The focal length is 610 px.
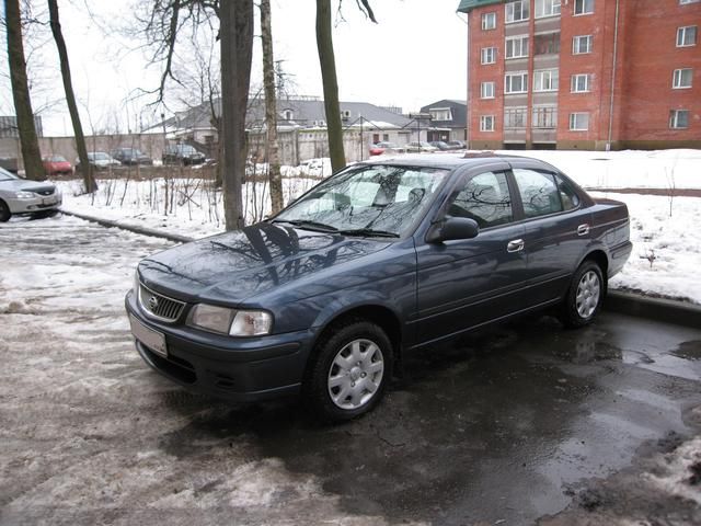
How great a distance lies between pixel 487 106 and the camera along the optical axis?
50.4m

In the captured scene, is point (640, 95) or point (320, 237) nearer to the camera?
point (320, 237)

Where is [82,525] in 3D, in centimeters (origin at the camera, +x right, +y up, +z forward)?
(-124, -122, 281)

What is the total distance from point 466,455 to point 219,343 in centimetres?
154

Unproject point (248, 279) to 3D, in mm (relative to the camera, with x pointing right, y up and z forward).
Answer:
(-611, -101, 3613)

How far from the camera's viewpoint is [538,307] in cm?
514

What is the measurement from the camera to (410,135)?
76688 mm

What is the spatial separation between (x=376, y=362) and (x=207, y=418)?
1.15 m

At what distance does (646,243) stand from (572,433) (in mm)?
4949

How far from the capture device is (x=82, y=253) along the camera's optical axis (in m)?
9.63

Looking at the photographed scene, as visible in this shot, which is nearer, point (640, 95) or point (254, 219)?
point (254, 219)

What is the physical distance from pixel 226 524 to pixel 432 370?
7.50ft

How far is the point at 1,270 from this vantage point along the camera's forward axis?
8227 mm

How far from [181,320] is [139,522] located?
3.86ft

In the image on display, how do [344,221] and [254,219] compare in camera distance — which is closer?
[344,221]

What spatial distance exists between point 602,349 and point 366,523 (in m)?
3.14

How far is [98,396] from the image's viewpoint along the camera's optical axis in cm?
420

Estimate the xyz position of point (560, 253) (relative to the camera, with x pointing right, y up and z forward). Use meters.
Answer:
(1.80, 0.08, 5.19)

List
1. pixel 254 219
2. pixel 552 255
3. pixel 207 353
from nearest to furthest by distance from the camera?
pixel 207 353 < pixel 552 255 < pixel 254 219

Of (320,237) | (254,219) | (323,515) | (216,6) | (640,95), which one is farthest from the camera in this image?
(640,95)

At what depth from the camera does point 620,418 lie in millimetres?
3889

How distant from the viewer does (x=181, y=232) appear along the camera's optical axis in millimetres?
10992

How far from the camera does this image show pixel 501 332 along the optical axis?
563 centimetres
